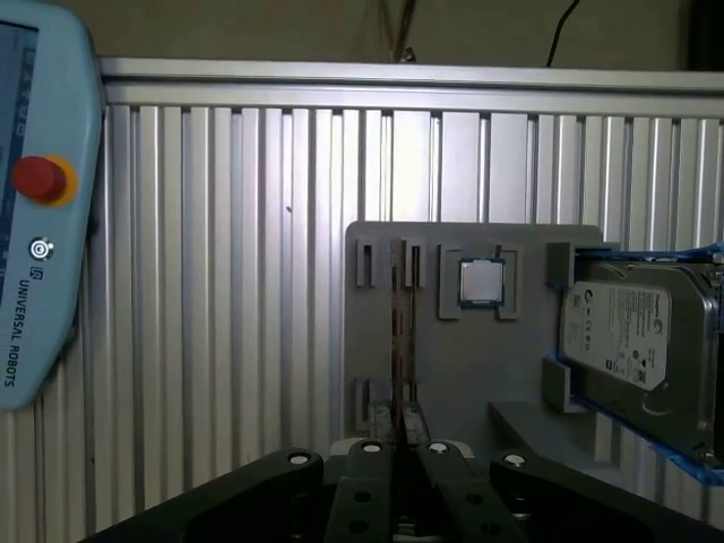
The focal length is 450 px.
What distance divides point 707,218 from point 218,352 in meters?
0.416

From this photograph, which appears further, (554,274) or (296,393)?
(296,393)

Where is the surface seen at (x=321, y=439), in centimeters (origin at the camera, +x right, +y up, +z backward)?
(-3.3, -13.2, -36.3)

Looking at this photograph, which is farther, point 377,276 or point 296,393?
point 296,393

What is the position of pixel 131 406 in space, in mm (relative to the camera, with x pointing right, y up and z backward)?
(-187, -105, -358)

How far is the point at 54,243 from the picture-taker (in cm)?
31.9

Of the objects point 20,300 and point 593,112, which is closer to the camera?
point 20,300

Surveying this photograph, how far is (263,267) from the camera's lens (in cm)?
35.7

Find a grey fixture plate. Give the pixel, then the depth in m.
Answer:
(453,373), 0.357 m

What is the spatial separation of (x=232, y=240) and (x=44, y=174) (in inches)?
5.15

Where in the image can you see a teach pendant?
(34, 226)

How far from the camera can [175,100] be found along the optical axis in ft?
1.137

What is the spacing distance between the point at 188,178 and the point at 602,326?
0.322 meters

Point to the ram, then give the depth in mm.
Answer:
(398, 328), 352 mm

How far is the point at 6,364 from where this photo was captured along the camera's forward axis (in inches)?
12.68

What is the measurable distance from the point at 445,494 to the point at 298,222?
29.1 centimetres

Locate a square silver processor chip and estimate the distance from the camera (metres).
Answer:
(481, 281), 0.342 metres

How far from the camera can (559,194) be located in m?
0.361

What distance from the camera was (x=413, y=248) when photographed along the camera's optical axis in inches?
13.19

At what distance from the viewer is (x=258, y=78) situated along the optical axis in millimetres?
345

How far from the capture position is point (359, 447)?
0.371ft

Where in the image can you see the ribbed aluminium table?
(226, 283)
